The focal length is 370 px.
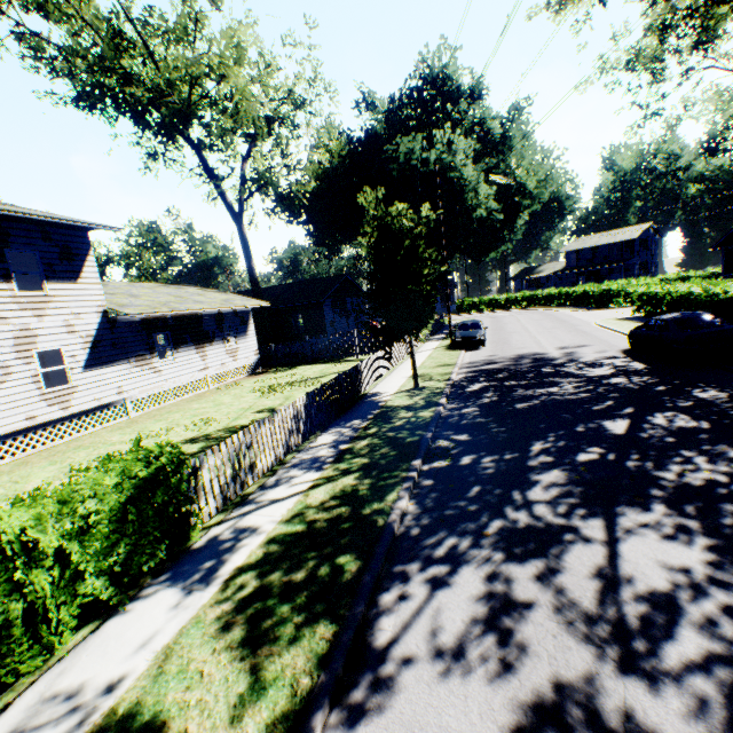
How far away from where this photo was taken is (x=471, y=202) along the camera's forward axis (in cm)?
3406

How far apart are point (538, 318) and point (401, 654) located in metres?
36.9

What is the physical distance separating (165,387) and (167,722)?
1715 cm

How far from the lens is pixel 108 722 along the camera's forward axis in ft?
11.3

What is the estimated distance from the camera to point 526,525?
18.5 feet

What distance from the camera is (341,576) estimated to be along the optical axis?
16.1 ft

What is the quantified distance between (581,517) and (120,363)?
1772 cm

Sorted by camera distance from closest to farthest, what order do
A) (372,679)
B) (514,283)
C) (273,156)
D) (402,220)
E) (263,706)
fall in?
1. (263,706)
2. (372,679)
3. (402,220)
4. (273,156)
5. (514,283)

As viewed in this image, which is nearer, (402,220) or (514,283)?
(402,220)

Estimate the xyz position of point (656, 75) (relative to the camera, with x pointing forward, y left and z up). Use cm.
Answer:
(2086, -1652, 1659)

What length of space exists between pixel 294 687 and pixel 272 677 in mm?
287

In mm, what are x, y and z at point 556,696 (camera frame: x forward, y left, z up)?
(3262, -1687, -2941)

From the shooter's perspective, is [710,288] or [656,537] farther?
[710,288]

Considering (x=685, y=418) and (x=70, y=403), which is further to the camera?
(x=70, y=403)

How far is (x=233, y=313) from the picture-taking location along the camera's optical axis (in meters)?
23.3

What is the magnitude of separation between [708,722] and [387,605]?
293 centimetres

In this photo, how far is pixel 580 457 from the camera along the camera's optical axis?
7.48 m

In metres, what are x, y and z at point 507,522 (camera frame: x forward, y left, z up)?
(5.74, -2.22, -2.45)

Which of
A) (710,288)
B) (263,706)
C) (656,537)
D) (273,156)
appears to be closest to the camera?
(263,706)

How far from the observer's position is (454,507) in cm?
634

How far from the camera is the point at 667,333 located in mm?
13844

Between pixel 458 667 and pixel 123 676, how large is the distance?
3536 millimetres

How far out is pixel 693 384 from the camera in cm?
1096
